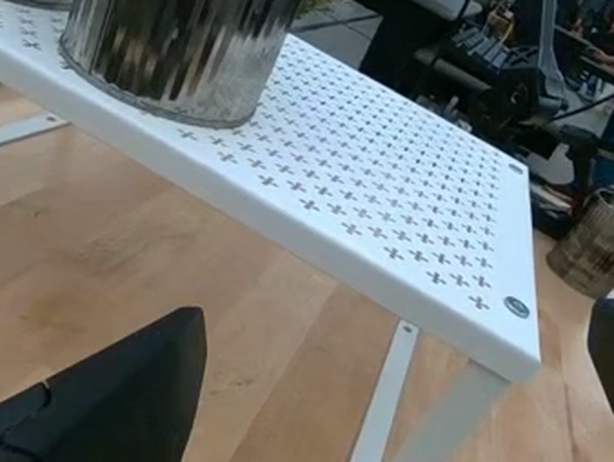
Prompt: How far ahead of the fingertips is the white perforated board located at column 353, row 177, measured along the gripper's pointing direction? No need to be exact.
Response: 0.13 m.

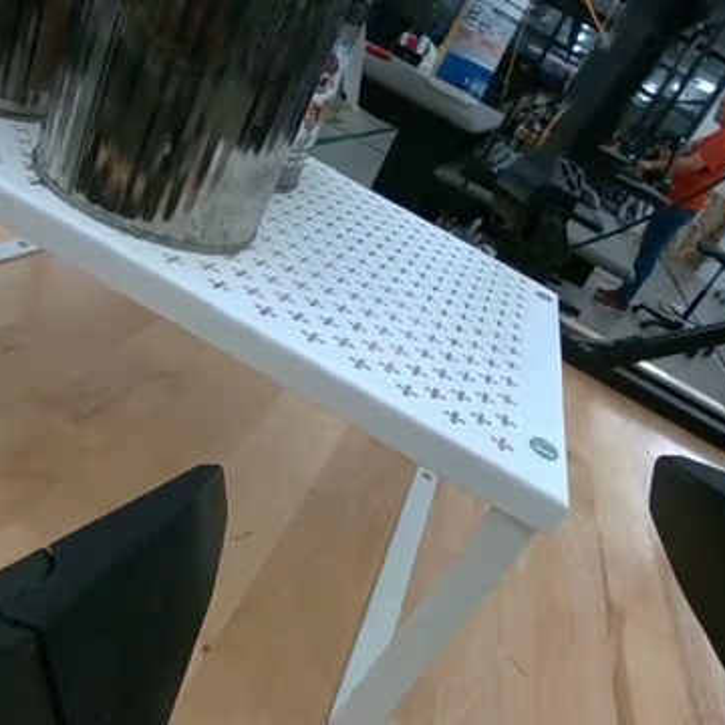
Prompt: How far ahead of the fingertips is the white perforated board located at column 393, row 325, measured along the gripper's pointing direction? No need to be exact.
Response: 0.13 m.

